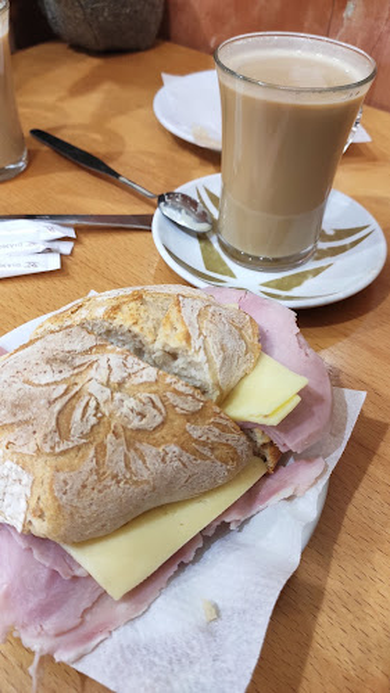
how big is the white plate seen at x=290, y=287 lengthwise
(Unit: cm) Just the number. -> 12.5
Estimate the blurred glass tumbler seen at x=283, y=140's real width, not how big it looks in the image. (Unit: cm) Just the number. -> 6.2
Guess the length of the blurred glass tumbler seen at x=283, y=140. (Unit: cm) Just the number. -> 12.1
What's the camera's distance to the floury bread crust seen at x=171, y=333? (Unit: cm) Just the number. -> 34.1
